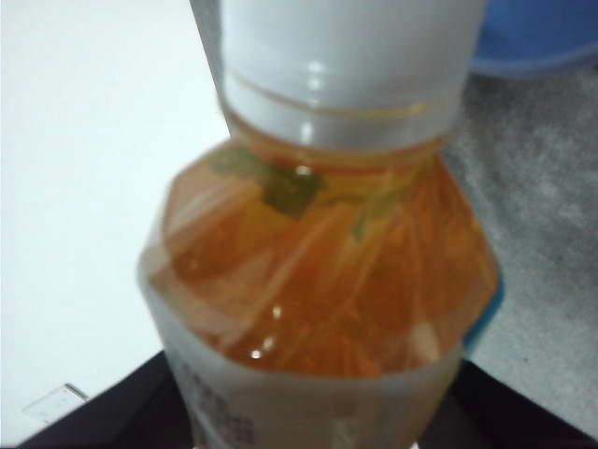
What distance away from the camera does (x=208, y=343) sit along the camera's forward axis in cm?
11.0

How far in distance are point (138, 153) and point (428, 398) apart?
1.907 ft

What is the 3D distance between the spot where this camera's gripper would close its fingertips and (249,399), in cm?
3.2

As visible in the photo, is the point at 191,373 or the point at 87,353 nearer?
the point at 191,373

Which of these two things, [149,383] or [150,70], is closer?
[149,383]

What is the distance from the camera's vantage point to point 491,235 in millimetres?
282

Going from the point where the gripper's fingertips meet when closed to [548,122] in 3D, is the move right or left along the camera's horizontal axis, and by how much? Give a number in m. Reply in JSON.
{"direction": "right", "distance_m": 0.117}

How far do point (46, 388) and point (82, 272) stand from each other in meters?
0.33

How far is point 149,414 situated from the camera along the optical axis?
0.08 metres

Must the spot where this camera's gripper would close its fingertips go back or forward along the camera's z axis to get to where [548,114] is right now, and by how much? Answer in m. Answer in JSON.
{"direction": "forward", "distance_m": 0.082}

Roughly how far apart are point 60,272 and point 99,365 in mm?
290

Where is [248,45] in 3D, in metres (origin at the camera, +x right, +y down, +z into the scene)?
(-0.044, -0.137, 0.325)

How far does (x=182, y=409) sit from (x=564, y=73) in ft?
0.66

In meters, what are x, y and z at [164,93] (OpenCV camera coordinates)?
(-0.186, -0.174, 0.562)

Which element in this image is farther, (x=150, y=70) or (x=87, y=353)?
(x=87, y=353)

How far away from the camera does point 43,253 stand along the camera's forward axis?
2.073 ft

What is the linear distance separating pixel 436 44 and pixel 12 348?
82.3 centimetres

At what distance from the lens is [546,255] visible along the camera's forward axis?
0.25 metres

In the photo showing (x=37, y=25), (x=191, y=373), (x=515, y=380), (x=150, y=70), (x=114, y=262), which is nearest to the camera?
(x=191, y=373)

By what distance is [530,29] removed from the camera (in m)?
0.19

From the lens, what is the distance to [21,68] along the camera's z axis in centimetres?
45.9

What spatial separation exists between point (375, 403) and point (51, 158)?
0.56 metres

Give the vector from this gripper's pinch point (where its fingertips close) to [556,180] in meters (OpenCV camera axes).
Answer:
(0.128, -0.053, 0.096)

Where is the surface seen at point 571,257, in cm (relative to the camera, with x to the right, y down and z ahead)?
(14.6, 1.8, 23.5)

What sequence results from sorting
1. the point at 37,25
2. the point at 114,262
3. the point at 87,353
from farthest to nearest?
the point at 87,353 > the point at 114,262 > the point at 37,25

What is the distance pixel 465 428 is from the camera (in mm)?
77

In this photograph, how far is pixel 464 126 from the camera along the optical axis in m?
0.26
